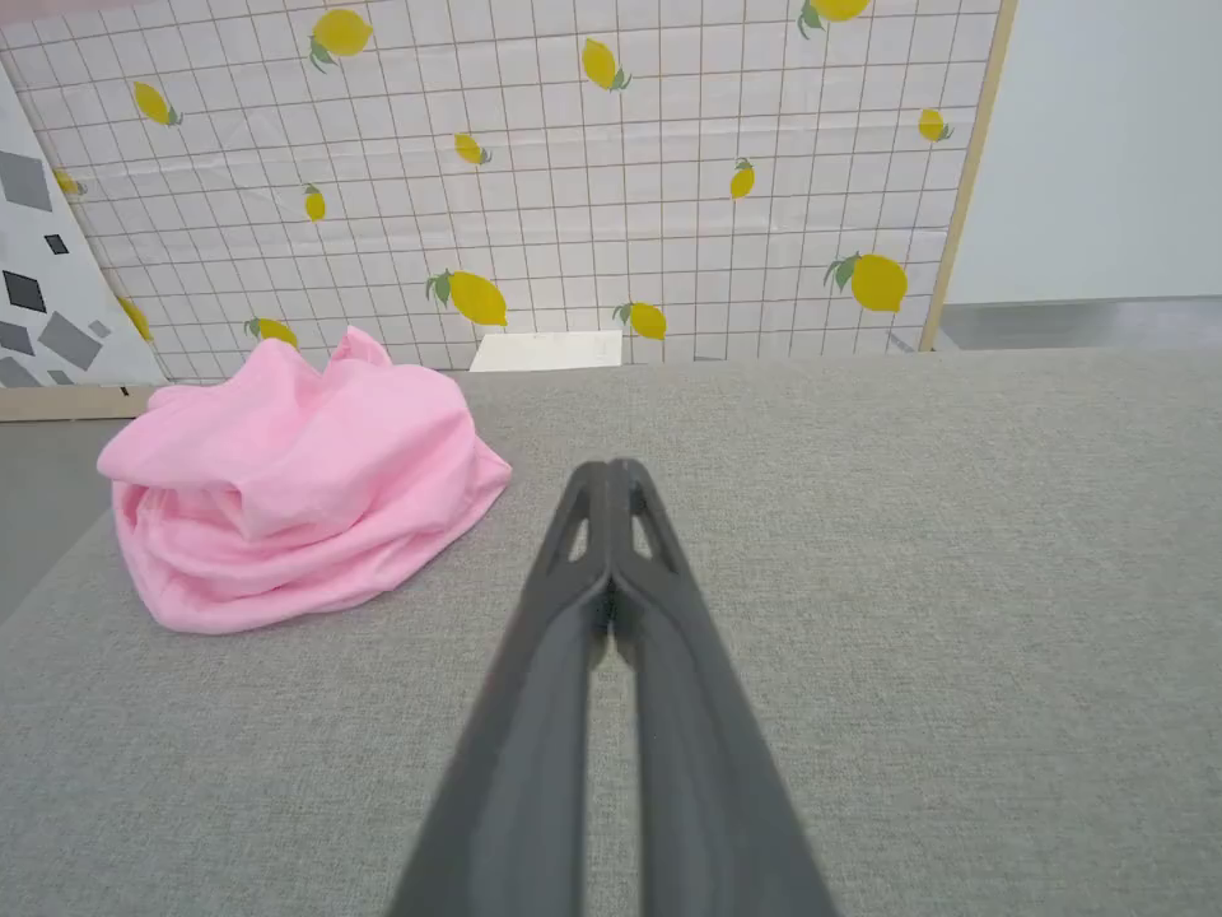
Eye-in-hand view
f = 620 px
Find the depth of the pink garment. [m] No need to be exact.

0.26m

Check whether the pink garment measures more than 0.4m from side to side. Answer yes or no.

no

